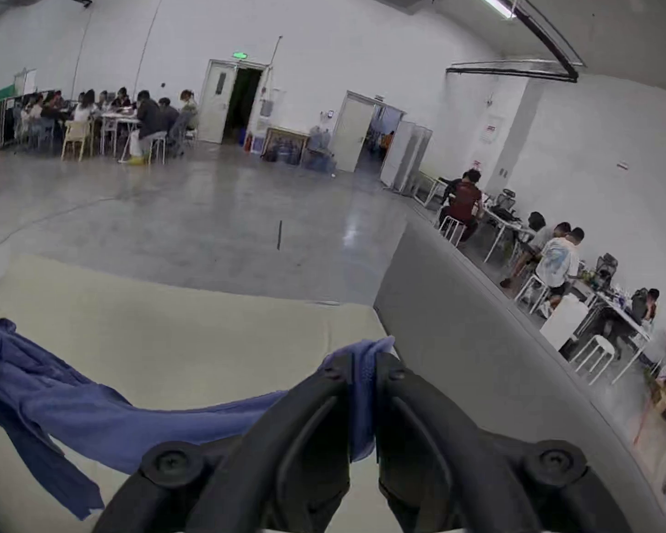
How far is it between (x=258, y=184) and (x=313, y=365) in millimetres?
3704

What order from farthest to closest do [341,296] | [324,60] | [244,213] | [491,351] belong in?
[324,60] > [244,213] > [341,296] > [491,351]

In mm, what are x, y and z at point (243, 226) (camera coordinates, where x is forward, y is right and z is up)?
(2701, -966, 417)

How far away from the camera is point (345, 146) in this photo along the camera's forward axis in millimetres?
6433

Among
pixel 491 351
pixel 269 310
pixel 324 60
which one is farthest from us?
pixel 324 60

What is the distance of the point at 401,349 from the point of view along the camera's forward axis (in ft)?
3.317

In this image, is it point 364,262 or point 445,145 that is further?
point 445,145

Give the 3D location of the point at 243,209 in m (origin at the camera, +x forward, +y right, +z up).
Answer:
(3.069, -1.117, 0.685)

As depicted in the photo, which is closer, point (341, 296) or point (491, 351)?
point (491, 351)

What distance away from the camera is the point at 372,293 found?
232.0cm

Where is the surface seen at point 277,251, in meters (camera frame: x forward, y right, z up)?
(2.470, -0.535, 0.137)

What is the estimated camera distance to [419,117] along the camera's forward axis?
6163mm

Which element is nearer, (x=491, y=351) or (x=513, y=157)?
(x=491, y=351)

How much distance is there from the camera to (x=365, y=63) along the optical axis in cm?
519.4

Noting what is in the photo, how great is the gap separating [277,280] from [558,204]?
669.1cm

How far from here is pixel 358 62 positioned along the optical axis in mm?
5167

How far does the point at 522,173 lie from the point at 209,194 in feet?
24.770

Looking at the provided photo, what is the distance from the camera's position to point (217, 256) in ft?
6.964

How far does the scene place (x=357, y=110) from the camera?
233.09 inches

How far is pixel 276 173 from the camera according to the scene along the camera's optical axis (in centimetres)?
493.5

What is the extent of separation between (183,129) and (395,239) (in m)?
4.379

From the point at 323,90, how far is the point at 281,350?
21.343 feet

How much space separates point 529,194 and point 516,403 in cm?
729.4
